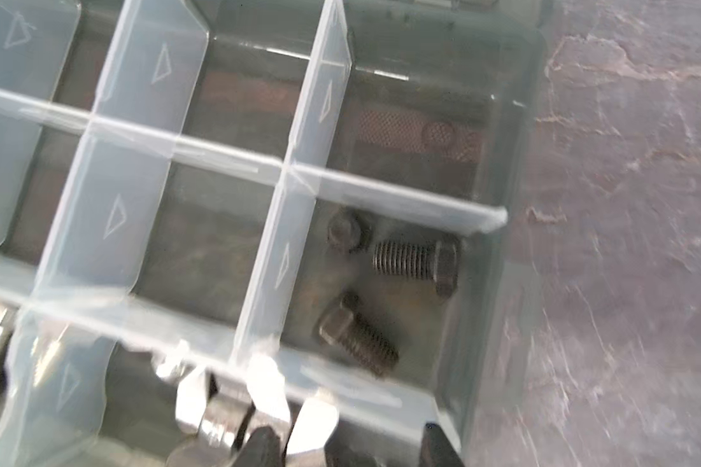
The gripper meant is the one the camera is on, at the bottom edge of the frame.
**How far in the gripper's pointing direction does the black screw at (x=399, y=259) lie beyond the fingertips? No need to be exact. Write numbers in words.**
Eight centimetres.

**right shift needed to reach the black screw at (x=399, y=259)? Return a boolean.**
True

